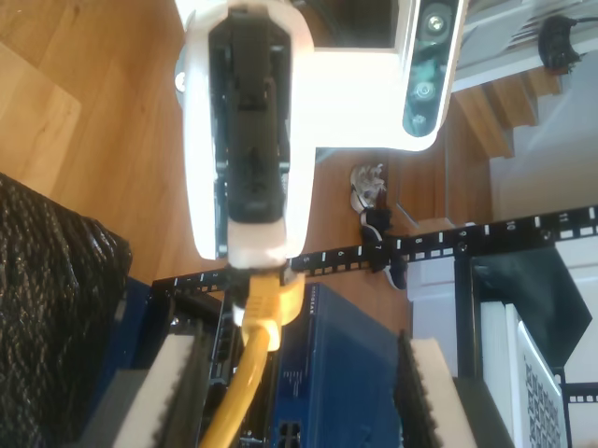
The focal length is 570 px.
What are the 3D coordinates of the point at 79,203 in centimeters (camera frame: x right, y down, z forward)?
(-68.1, -5.6, 172.5)

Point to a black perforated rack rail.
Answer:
(485, 238)

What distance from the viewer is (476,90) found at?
3893mm

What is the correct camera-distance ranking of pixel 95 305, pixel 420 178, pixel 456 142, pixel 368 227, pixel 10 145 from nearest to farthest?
pixel 95 305 < pixel 10 145 < pixel 368 227 < pixel 420 178 < pixel 456 142

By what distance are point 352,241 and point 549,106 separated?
2174 mm

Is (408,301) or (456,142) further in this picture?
(456,142)

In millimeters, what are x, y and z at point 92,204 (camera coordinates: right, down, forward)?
(-656, -54, 1763)

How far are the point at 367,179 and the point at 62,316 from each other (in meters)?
2.61

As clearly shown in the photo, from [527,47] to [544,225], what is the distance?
375.0 cm

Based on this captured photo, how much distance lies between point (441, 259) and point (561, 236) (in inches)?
4.25

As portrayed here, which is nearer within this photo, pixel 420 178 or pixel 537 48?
pixel 420 178

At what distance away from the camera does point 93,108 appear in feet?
5.99

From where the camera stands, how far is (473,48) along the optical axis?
3.82 meters

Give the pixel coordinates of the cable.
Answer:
[249, 364]

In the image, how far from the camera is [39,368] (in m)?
0.56

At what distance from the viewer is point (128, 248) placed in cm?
66.9

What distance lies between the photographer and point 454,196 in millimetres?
3550

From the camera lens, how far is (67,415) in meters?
0.58

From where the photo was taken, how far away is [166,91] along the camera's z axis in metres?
2.12
